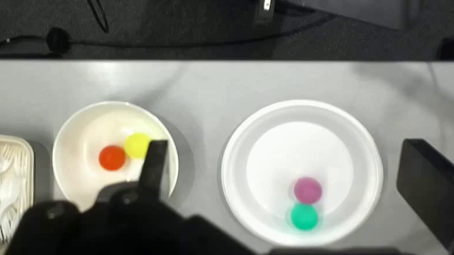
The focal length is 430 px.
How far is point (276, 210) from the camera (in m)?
0.651
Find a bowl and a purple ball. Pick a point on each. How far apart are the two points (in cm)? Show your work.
Bowl: at (75, 126), depth ≈ 61.6 cm
Purple ball: at (308, 190), depth ≈ 59.8 cm
Offset in the image plane ≈ 34.3 cm
Depth offset = 61.6 - 59.8 = 1.8 cm
Distance = √(offset in the image plane² + depth offset²) = √(34.3² + 1.8²) = 34.3 cm
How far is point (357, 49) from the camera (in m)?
1.405
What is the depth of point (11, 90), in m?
0.668
